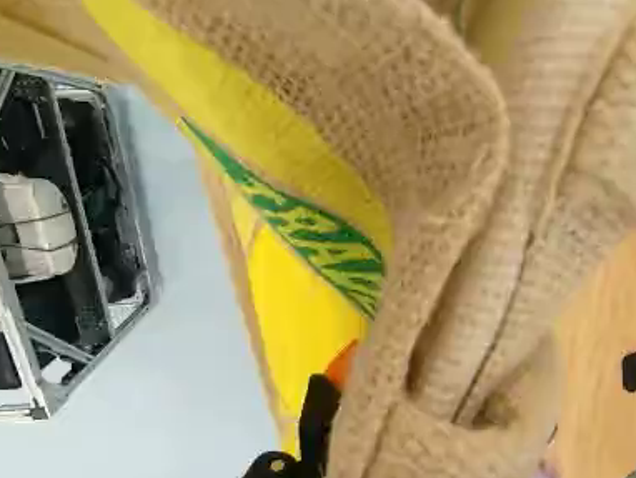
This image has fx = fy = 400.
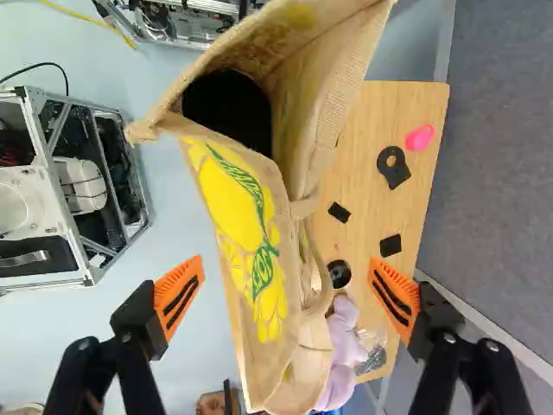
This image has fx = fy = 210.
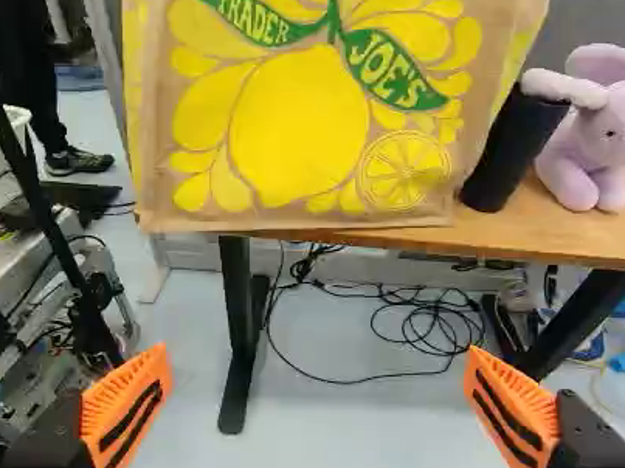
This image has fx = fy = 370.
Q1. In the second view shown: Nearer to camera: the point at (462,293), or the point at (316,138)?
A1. The point at (316,138).

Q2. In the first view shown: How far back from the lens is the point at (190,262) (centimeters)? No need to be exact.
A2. 114 centimeters.

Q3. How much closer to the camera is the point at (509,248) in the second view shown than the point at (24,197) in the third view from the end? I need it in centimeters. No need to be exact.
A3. 25 centimeters.

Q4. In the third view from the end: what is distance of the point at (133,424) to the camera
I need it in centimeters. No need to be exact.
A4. 124 centimeters.

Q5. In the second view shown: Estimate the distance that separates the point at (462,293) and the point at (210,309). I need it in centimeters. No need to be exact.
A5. 131 centimeters.

